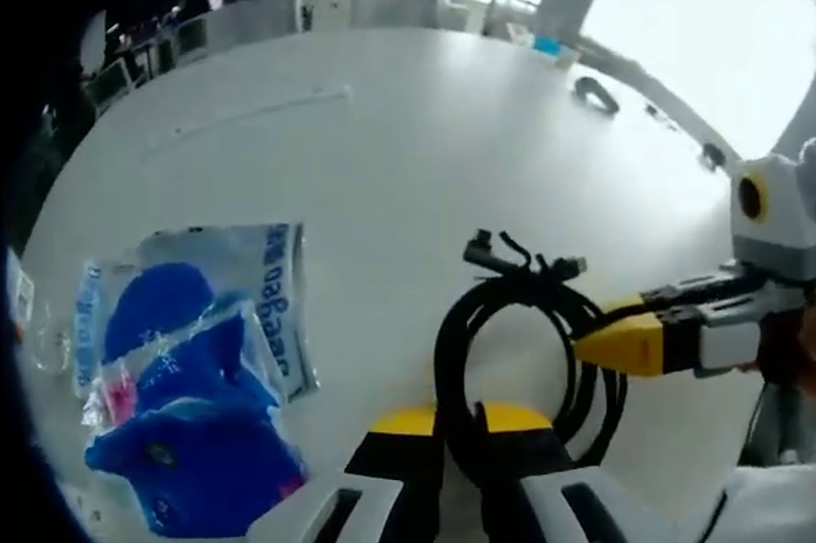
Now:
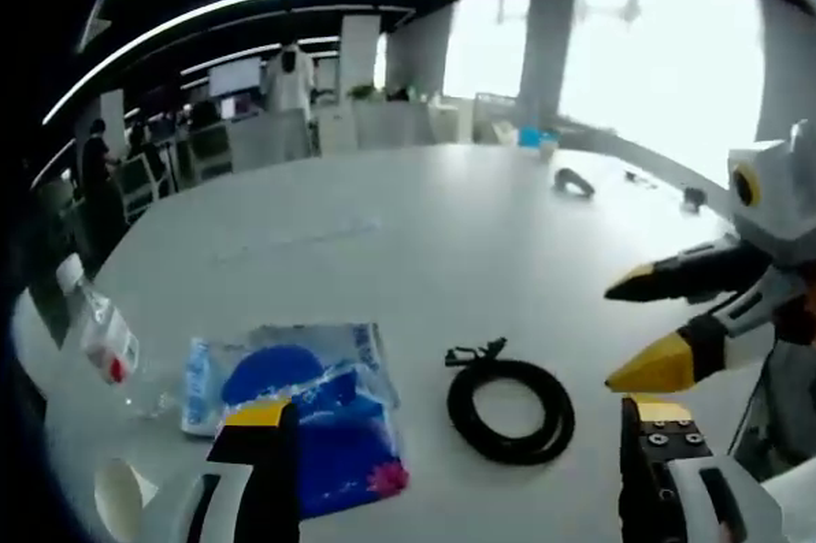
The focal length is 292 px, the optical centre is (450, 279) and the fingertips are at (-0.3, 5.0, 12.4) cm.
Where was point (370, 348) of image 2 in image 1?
[283, 267]
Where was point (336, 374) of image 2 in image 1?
[214, 319]
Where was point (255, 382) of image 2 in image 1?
[136, 323]
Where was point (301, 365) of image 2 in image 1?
[189, 295]
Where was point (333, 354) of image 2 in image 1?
[229, 277]
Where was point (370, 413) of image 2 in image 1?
[252, 415]
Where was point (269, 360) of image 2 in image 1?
[154, 287]
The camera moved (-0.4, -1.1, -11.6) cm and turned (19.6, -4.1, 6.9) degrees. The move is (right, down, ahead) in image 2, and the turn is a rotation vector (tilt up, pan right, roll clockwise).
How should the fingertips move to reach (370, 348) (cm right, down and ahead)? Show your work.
Match in image 1: (283, 267)
Lens distortion: too large to triangulate
Estimated depth ≈ 25.0 cm
Right of the camera ≈ -7.2 cm
Down from the camera ≈ 6.1 cm
From the fingertips = (right, down, depth) − fingertips = (-7.2, 6.1, 25.0) − (-0.3, 5.0, 12.4) = (-6.9, 1.1, 12.6) cm
Is that point where the fingertips would close? no
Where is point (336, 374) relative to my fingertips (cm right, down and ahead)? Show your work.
Match in image 1: (214, 319)
Lens distortion: too large to triangulate
Estimated depth ≈ 20.8 cm
Right of the camera ≈ -9.0 cm
Down from the camera ≈ 7.4 cm
From the fingertips = (right, down, depth) − fingertips = (-9.0, 7.4, 20.8) − (-0.3, 5.0, 12.4) = (-8.7, 2.4, 8.4) cm
Is that point where the fingertips would close? no
